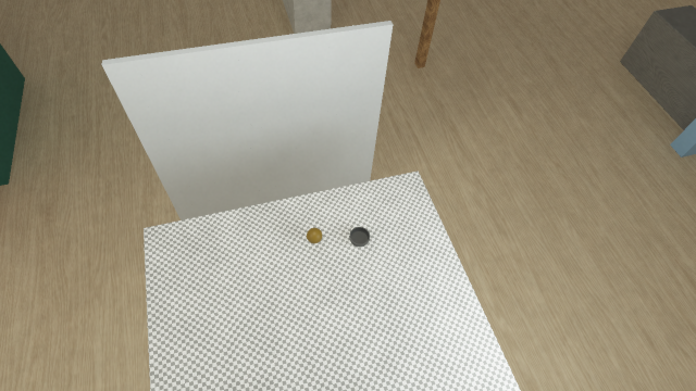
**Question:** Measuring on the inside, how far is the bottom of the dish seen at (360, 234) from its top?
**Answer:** 1.6 centimetres

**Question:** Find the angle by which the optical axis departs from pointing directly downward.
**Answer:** 34°

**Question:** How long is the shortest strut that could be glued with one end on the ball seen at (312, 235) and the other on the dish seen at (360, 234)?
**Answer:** 7.2 centimetres

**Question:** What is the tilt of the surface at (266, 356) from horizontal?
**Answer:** 0°

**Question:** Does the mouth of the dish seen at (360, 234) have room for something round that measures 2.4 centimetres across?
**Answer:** yes

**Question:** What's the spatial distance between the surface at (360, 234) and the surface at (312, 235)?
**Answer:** 13.6 centimetres

